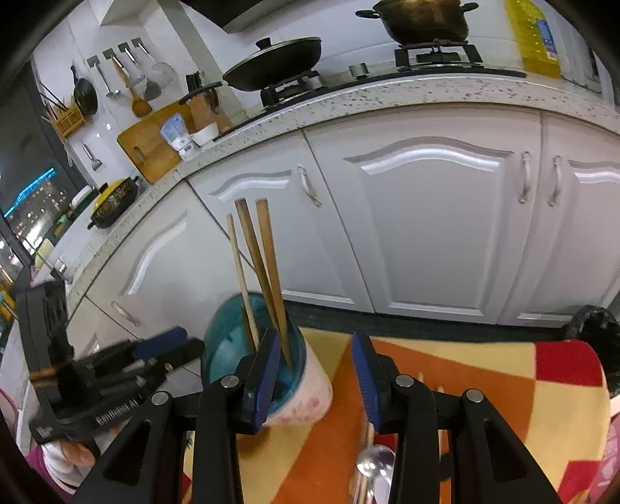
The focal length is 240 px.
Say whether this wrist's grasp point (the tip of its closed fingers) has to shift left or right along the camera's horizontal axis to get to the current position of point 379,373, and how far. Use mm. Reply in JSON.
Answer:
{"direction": "right", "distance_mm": 24}

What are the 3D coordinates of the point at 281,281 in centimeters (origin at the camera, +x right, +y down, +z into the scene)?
(-12.1, 2.4, 93.5)

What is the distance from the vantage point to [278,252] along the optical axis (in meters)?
0.773

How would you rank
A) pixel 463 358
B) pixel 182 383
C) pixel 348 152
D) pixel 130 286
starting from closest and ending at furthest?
1. pixel 463 358
2. pixel 348 152
3. pixel 130 286
4. pixel 182 383

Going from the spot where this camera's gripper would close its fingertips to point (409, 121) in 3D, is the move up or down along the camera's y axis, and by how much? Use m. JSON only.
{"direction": "up", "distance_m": 0.285}

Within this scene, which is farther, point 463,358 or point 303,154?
point 303,154

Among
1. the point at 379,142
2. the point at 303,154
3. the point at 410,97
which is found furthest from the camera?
the point at 303,154

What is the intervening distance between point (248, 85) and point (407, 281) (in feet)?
2.414

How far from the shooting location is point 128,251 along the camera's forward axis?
505mm

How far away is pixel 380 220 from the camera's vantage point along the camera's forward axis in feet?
1.657

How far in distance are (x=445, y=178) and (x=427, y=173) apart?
0.117 ft

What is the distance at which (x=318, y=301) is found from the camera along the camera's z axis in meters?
0.914

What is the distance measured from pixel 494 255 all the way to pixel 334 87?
1.622ft

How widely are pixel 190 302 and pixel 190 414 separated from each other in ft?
2.381

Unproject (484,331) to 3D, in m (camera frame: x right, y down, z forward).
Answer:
(0.576, 0.187, 0.630)

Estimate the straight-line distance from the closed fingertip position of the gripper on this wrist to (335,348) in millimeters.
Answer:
199

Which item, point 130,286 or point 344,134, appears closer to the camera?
point 344,134

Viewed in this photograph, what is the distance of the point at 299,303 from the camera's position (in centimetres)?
105.1

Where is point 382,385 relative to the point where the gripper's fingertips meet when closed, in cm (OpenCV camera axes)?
(2.4, 0.3, -5.2)

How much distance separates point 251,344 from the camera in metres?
0.251

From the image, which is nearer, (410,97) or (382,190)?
(410,97)

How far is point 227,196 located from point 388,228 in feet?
1.476

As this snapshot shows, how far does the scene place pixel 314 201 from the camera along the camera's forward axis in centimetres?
52.3

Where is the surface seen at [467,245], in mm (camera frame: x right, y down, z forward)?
(344, -67, 449)

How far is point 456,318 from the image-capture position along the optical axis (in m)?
0.662

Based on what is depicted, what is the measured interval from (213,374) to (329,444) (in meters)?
0.157

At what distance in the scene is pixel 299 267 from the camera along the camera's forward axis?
2.602 ft
